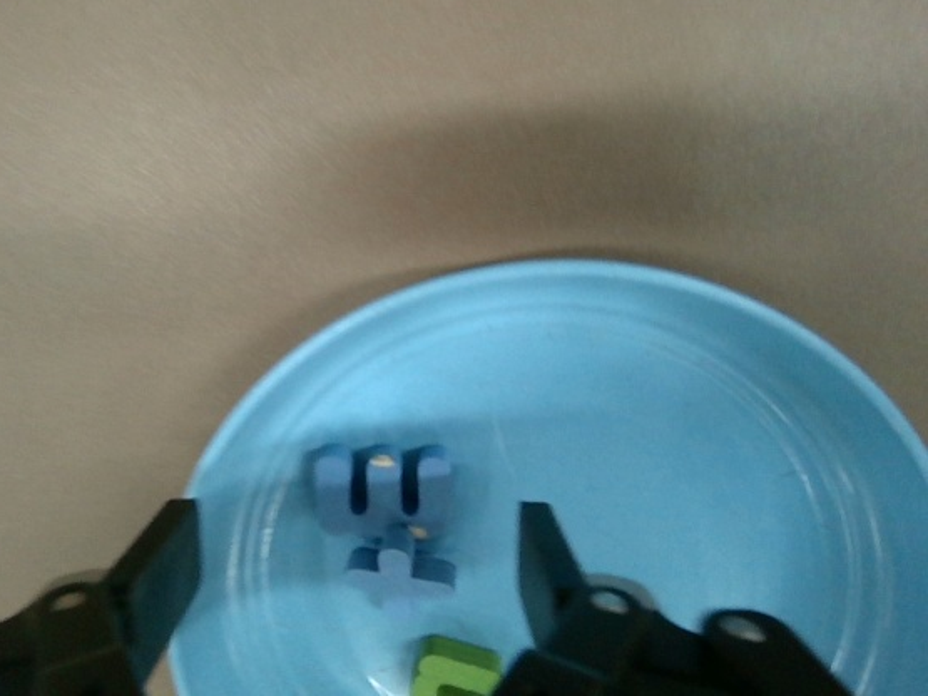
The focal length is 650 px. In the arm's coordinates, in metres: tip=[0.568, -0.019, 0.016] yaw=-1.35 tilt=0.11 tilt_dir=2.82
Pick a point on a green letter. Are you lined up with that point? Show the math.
Green letter: at (457, 670)
Spot straight below the gripper: (362, 521)
Offset right in the picture ~ 0.025 m
Offset up in the picture ~ -0.047 m
Picture right, in the arm's axes = (cos(yaw), sin(yaw)) = (cos(-1.35), sin(-1.35)) = (0.219, -0.976)
Picture up, in the arm's axes = (-sin(yaw), cos(yaw)) = (0.976, 0.219)
Move = offset right * picture right + offset up * picture up = 0.025 * (0.219, -0.976) + (-0.047) * (0.976, 0.219) = (-0.040, -0.035) m
Target = tip + move = (0.568, -0.019) + (-0.040, -0.035) = (0.528, -0.054) m
Length of the move = sqrt((-0.040)**2 + (-0.035)**2) = 0.053 m
Lined up (within 0.02 m)? 0.053 >= 0.02, so no
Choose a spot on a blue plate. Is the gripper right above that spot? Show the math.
Blue plate: at (659, 394)
Spot straight below the gripper: (362, 521)
Offset right in the picture ~ 0.079 m
Offset up in the picture ~ 0.034 m
Picture right, in the arm's axes = (cos(yaw), sin(yaw)) = (cos(-1.35), sin(-1.35)) = (0.219, -0.976)
Picture up, in the arm's axes = (-sin(yaw), cos(yaw)) = (0.976, 0.219)
Move = offset right * picture right + offset up * picture up = 0.079 * (0.219, -0.976) + 0.034 * (0.976, 0.219) = (0.050, -0.070) m
Target = tip + move = (0.568, -0.019) + (0.050, -0.070) = (0.618, -0.089) m
Length of the move = sqrt(0.050**2 + (-0.070)**2) = 0.086 m
Lined up (within 0.02 m)? 0.086 >= 0.02, so no
